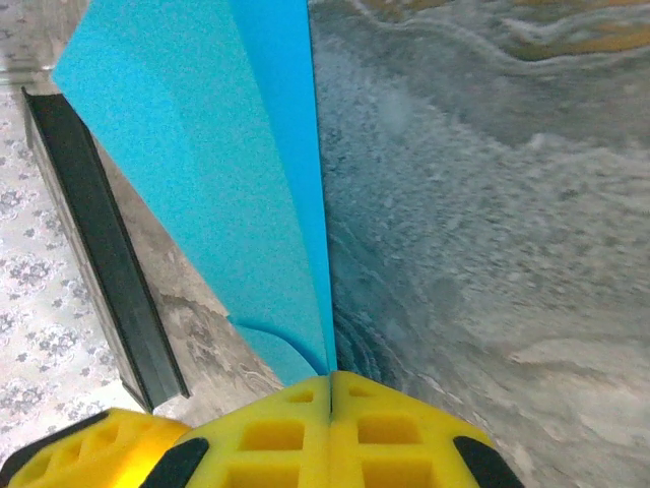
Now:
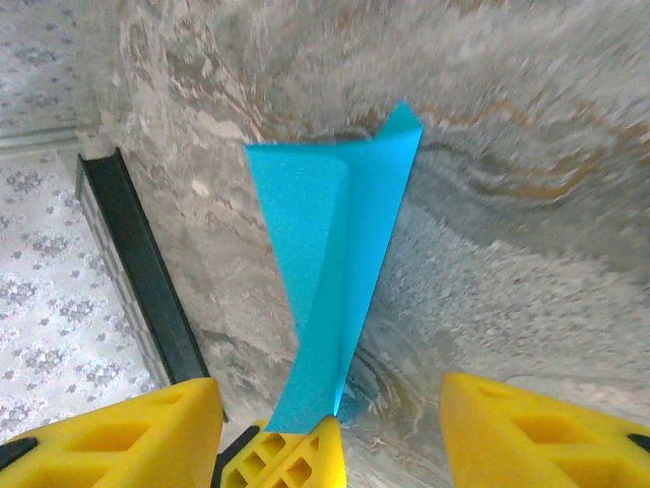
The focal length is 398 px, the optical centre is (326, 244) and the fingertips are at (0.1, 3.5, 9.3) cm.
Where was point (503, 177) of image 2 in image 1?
[562, 22]
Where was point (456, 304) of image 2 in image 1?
[467, 239]
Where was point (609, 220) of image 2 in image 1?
out of view
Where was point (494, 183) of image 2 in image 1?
[546, 36]
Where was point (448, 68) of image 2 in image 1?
out of view
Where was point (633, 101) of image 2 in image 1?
out of view
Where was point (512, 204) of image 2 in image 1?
[575, 68]
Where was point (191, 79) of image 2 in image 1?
out of view
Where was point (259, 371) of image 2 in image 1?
[219, 340]
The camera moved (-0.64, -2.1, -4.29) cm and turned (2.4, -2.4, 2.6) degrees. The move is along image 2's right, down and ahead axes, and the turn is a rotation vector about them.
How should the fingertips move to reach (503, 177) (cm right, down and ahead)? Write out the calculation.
Match in image 1: (562, 22)
Lens distortion: small
Corrected for the turn = (562, 22) rotated by (-2.4, 2.4, -2.6) degrees = (569, 27)
Disparity in y = 27 - 177 = -150 px
Pixels from centre = 27 - 244 = -217 px
Depth = (focal length * move down - pixels from centre * move ahead) / disparity = (398 * (-2.1) - (-217) * (-4.29)) / (-150) = (-835.8 - 930.93) / (-150) = -1766.73 / (-150) = 11.8 cm
Right of the camera = (x - centre x) * depth / focal length = (503 - 326) * 11.8 / 398 = 5.2 cm
Down from the camera = (y - centre y) * depth / focal length = (177 - 244) * 11.8 / 398 = -2.0 cm
From the fingertips = (right, down, depth) - fingertips = (5.2, -2.0, 11.8) - (0.1, 3.5, 9.3) = (5.1, -5.5, 2.5) cm
Would the fingertips close on that exact spot? no
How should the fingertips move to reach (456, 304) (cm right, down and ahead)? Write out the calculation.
Match in image 1: (467, 239)
Lens distortion: small
Corrected for the turn = (467, 239) rotated by (-2.4, 2.4, -2.6) degrees = (486, 249)
Disparity in y = 249 - 304 = -55 px
Pixels from centre = 249 - 244 = 5 px
Depth = (focal length * move down - pixels from centre * move ahead) / disparity = (398 * (-2.1) - 5 * (-4.29)) / (-55) = (-835.8 - (-21.45)) / (-55) = -814.35 / (-55) = 14.8 cm
Right of the camera = (x - centre x) * depth / focal length = (456 - 326) * 14.8 / 398 = 4.8 cm
Down from the camera = (y - centre y) * depth / focal length = (304 - 244) * 14.8 / 398 = 2.2 cm
From the fingertips = (right, down, depth) - fingertips = (4.8, 2.2, 14.8) - (0.1, 3.5, 9.3) = (4.7, -1.3, 5.5) cm
Would the fingertips close on that exact spot? no
